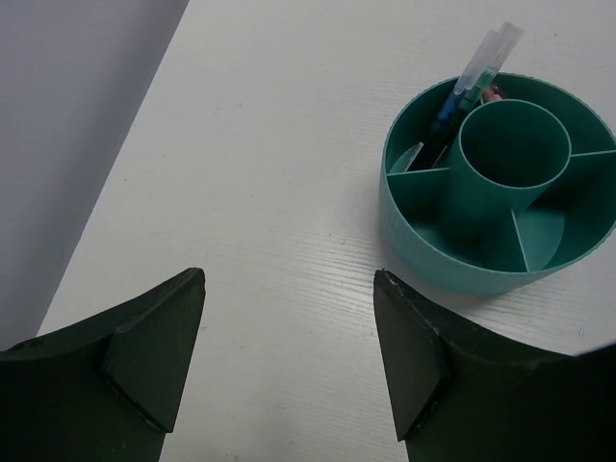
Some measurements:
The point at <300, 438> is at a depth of twenty-nine centimetres.
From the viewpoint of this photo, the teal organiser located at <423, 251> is twenty-four centimetres away.
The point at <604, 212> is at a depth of twenty-four centimetres.
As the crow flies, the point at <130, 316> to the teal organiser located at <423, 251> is nineteen centimetres.
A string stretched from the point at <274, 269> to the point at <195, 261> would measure eight centimetres.
